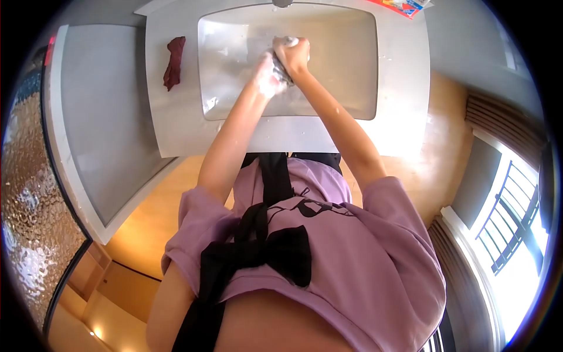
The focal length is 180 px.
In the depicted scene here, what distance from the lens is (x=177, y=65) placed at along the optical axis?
315mm

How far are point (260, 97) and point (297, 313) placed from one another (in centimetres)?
31.5

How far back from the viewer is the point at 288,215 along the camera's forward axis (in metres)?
0.259

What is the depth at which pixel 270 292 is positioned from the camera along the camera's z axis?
165mm

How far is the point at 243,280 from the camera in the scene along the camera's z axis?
6.77 inches

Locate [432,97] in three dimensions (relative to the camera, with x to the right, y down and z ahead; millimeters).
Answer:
(1339, -771, 957)

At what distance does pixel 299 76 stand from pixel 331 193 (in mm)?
258

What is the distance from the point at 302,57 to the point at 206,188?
0.298m

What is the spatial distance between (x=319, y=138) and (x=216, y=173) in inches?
11.14

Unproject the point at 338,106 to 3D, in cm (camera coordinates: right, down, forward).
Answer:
(11.2, -14.5, 28.6)

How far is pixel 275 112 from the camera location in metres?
0.441

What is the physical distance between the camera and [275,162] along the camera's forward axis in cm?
43.5

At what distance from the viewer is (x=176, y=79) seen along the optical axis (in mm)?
336

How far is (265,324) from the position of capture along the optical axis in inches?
5.50

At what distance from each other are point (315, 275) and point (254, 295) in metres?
0.069

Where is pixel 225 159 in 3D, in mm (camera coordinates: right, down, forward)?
(-85, -46, 289)

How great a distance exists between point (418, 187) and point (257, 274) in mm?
1857

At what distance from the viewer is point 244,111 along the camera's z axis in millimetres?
283
